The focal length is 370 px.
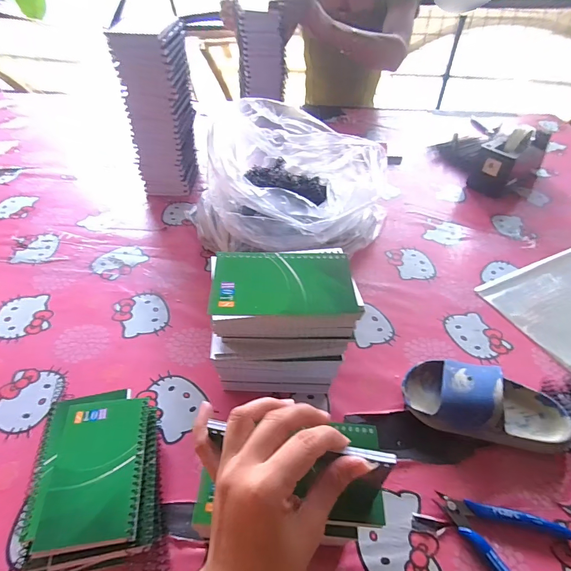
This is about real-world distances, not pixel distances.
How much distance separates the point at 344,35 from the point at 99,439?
990 millimetres

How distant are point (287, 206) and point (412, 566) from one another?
0.419 meters

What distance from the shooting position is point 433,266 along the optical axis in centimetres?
62.4

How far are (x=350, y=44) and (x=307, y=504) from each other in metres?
1.039

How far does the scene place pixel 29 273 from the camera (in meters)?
0.584

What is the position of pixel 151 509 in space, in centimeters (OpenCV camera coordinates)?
(-12.4, 20.7, 34.1)

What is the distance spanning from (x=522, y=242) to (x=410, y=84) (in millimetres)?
1275

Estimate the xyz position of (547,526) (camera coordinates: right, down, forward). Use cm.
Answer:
(24.5, 22.6, 34.5)

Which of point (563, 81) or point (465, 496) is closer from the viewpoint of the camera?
point (465, 496)

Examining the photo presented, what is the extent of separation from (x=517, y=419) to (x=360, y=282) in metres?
0.274

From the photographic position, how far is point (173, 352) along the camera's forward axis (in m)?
0.486

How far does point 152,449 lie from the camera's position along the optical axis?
1.236 feet

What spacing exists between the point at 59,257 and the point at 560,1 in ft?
7.029

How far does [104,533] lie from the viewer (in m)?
0.318

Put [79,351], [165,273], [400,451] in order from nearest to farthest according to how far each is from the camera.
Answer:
[400,451]
[79,351]
[165,273]

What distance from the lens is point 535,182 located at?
850mm

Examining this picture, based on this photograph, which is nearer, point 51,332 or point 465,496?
point 465,496

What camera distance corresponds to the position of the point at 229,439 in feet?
0.809

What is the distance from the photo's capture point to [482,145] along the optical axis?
2.508 feet

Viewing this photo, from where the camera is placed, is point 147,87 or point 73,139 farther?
point 73,139

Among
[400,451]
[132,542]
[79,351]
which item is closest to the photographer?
[132,542]

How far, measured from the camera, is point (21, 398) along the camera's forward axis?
0.437 meters

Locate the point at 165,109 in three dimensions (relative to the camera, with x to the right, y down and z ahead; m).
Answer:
(-0.206, -0.301, 0.632)
